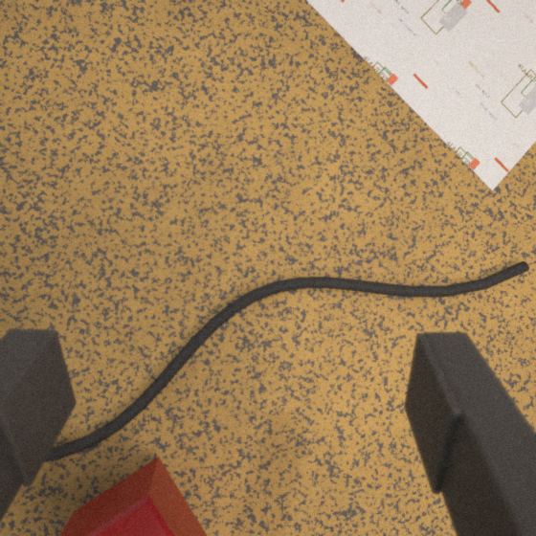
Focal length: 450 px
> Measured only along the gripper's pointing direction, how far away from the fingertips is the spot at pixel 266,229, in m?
roughly 0.089 m
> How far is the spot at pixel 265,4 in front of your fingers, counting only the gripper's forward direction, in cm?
roughly 13.7 cm
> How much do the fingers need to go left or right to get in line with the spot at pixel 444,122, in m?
right 0.081 m
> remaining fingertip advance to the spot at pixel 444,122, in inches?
roughly 4.9 in
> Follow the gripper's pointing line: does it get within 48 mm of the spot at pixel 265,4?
no
